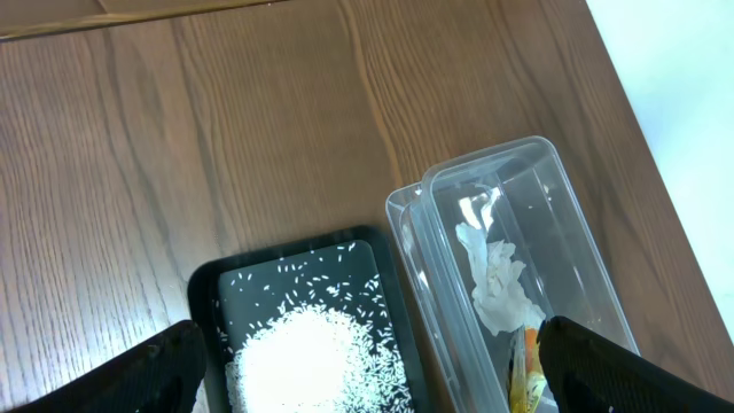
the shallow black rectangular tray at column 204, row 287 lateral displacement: 0.160 metres to the left
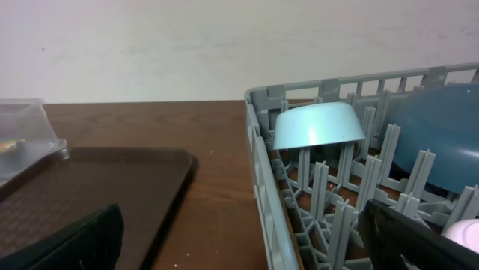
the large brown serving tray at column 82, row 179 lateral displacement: 0.264 metres to the left
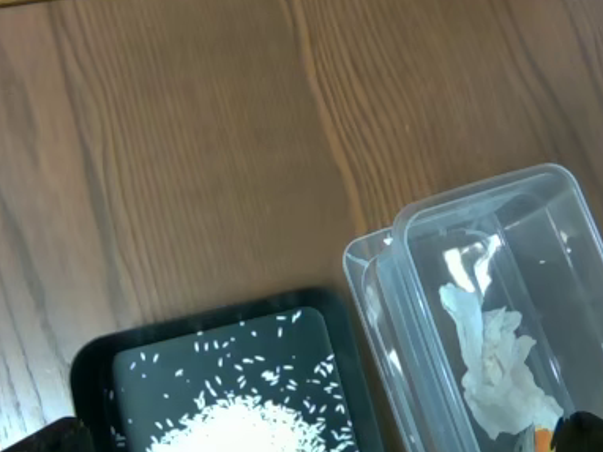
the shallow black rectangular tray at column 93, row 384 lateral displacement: 0.160 metres to the left
